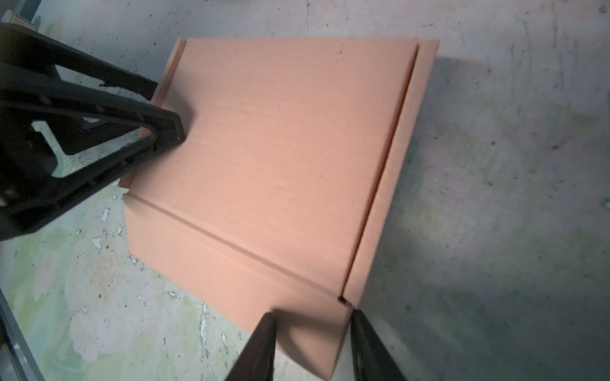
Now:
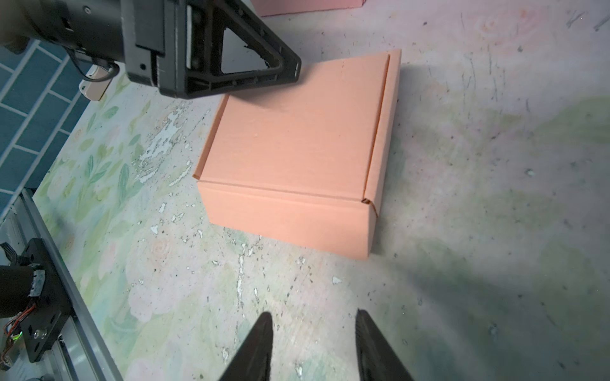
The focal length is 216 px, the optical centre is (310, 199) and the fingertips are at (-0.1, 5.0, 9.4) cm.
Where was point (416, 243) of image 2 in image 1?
[437, 294]
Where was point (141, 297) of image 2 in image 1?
[85, 329]
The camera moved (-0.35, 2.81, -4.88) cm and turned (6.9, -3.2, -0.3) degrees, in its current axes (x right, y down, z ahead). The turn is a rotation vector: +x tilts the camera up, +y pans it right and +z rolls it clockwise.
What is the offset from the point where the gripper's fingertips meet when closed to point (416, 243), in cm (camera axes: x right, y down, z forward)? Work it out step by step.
Same point in image 1: (437, 294)
Lens distortion: small
Without the rotation = (437, 294) rotated by (-6.9, 3.2, 0.3) degrees = (462, 332)
Disparity in y = 332 - 243 = 89 px
Pixels from centre = 332 - 199 = 133 px
Depth = (focal length * move down - pixels from centre * move ahead) / disparity = (216 * 2.81 - 133 * (-4.88)) / 89 = (606.96 - (-649.04)) / 89 = 1256 / 89 = 14.1 cm
Right of the camera ≈ 7.0 cm
Down from the camera ≈ 2.7 cm
Offset = (right, down, depth) - fingertips = (7.0, 2.7, 14.1) - (-0.1, 5.0, 9.4) = (7.1, -2.3, 4.7) cm
Between the fingers? no
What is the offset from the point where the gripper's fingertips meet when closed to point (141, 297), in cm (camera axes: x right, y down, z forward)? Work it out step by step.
Same point in image 1: (85, 329)
Lens distortion: small
Without the rotation = (85, 329) rotated by (-6.9, 3.2, 0.3) degrees = (91, 357)
Disparity in y = 357 - 297 = 60 px
Pixels from centre = 357 - 199 = 158 px
Depth = (focal length * move down - pixels from centre * move ahead) / disparity = (216 * 2.81 - 158 * (-4.88)) / 60 = (606.96 - (-771.04)) / 60 = 1378 / 60 = 23.0 cm
Right of the camera ≈ -18.1 cm
Down from the camera ≈ 9.8 cm
Offset = (right, down, depth) - fingertips = (-18.1, 9.8, 23.0) - (-0.1, 5.0, 9.4) = (-18.0, 4.8, 13.6) cm
Between the fingers? no
